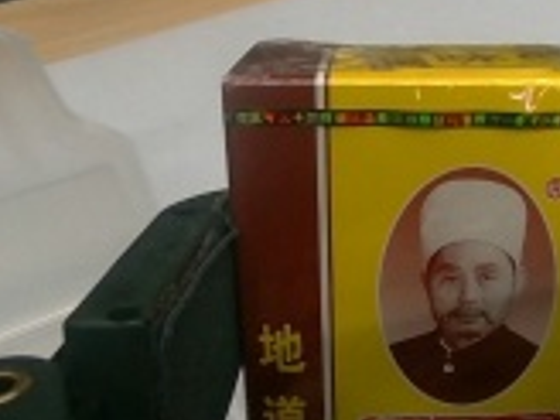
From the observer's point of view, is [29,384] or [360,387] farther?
[360,387]

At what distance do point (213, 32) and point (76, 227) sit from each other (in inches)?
6.44

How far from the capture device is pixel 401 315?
89 mm

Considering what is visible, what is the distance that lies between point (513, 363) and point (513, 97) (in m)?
0.033

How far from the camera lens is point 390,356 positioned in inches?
3.59

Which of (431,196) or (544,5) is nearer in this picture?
(431,196)

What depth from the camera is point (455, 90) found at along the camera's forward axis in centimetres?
8.0

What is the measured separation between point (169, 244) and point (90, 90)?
0.931ft

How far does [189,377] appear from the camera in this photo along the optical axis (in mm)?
76

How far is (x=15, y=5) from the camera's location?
428 millimetres

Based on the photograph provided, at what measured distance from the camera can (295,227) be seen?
87mm

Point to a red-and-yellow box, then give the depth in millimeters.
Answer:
(469,339), 89 millimeters

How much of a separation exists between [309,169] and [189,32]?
0.301 m

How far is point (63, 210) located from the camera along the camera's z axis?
0.232 metres

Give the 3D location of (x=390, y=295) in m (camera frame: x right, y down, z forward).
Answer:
(0.014, 0.010, 0.088)

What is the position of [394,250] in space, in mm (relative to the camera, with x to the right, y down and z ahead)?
(14, 5, 87)

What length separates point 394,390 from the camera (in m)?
0.093

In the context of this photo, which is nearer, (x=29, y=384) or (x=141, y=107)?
(x=29, y=384)
